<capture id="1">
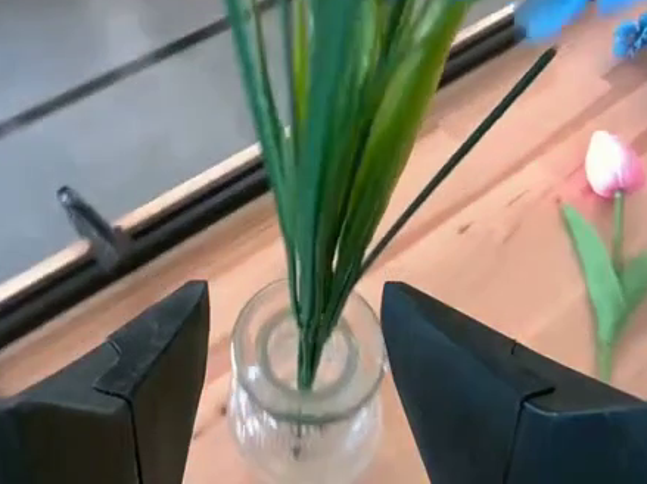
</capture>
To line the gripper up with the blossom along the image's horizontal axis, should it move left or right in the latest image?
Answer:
right
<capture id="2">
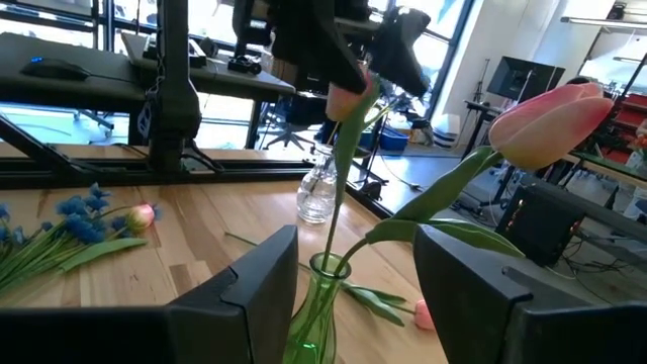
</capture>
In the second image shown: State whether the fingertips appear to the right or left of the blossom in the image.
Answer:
left
